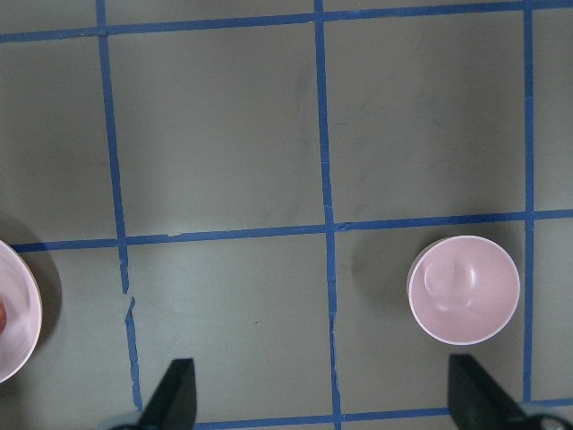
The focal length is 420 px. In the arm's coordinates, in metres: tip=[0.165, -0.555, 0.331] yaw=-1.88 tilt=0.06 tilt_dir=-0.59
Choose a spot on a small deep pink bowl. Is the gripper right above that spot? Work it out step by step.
Small deep pink bowl: at (464, 277)
Going straight down, the gripper lands at: (296, 253)
Offset right in the image ≈ 0.196 m
Offset up in the image ≈ -0.033 m
Image right, in the arm's axes = (cos(yaw), sin(yaw)) = (cos(-1.88), sin(-1.88)) = (-0.304, -0.953)
Image up, in the arm's axes = (-sin(yaw), cos(yaw)) = (0.953, -0.304)
Move = offset right × image right + offset up × image up = 0.196 × (-0.304, -0.953) + (-0.033) × (0.953, -0.304) = (-0.091, -0.177) m
Goal = tip + move = (0.165, -0.555) + (-0.091, -0.177) = (0.074, -0.732) m
Distance to move = √((-0.091)² + (-0.177)²) = 0.199 m
Lined up (within 0.02 m)? 0.199 ≥ 0.02, so no
